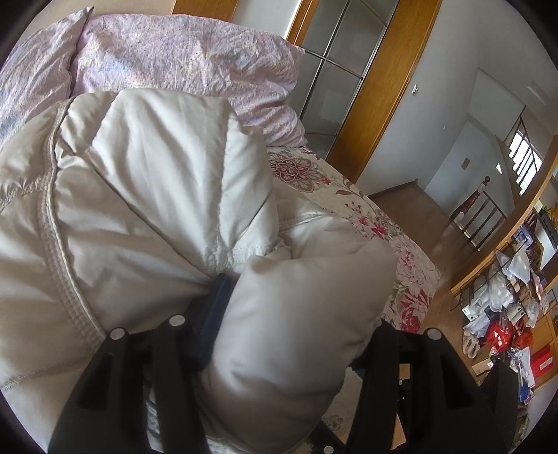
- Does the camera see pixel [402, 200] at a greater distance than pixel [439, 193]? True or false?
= False
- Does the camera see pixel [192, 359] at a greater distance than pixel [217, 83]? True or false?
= False
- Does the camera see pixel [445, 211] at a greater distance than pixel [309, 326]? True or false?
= True
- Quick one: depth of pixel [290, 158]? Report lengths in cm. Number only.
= 50.5
